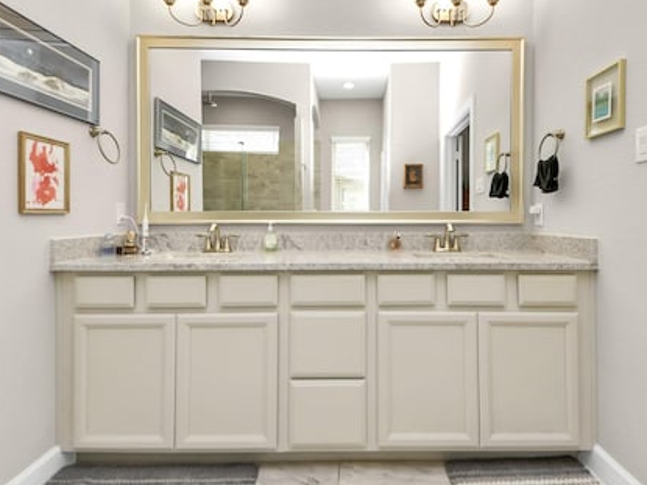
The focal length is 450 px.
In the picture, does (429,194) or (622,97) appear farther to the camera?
(429,194)

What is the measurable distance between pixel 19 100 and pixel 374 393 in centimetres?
176

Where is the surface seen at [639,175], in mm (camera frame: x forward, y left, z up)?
(1483, -1118, 237)

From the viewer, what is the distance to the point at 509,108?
7.66 feet

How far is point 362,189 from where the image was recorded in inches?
95.8

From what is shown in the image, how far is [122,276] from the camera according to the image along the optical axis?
1.91 m

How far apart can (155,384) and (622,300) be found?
73.8 inches

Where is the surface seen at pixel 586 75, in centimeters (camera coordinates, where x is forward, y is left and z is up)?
(179, -113, 72)

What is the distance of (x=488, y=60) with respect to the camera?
2316 mm

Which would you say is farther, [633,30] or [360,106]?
[360,106]

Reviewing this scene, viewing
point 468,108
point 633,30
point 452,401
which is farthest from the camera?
point 468,108

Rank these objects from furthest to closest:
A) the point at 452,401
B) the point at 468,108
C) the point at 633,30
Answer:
the point at 468,108, the point at 452,401, the point at 633,30

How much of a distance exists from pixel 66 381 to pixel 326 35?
80.7 inches

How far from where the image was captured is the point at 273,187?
2.46 meters

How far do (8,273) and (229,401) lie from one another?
0.94 m

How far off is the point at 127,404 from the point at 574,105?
233 centimetres

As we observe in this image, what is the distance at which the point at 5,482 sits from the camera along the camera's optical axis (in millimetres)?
1719

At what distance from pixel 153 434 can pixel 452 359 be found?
1.26m

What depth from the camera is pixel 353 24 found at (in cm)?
236

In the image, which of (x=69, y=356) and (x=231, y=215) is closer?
(x=69, y=356)

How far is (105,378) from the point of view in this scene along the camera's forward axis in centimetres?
193

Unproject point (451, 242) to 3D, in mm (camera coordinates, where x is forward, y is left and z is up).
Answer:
(2323, -682, 5)

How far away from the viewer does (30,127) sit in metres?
1.73
